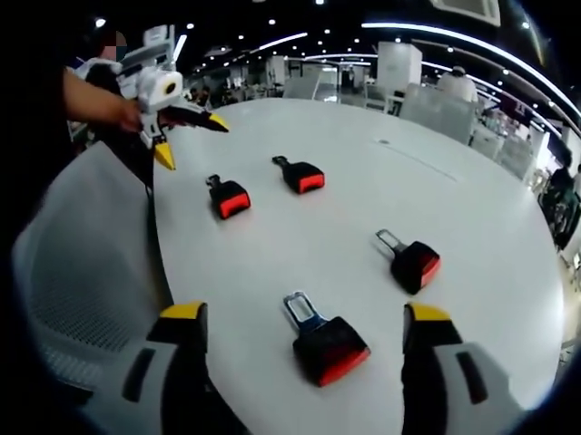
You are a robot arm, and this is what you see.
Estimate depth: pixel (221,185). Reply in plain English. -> In this image, the depth of pixel (221,185) is roughly 28.8 centimetres.
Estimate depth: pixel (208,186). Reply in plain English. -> In this image, the depth of pixel (208,186) is roughly 34.0 centimetres.
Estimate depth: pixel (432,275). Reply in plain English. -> In this image, the depth of pixel (432,275) is roughly 16.1 centimetres.
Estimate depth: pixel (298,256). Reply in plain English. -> In this image, the depth of pixel (298,256) is roughly 21.4 centimetres.
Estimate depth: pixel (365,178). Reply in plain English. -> In this image, the depth of pixel (365,178) is roughly 33.5 centimetres.
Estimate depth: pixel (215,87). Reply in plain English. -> In this image, the depth of pixel (215,87) is roughly 457.9 centimetres.
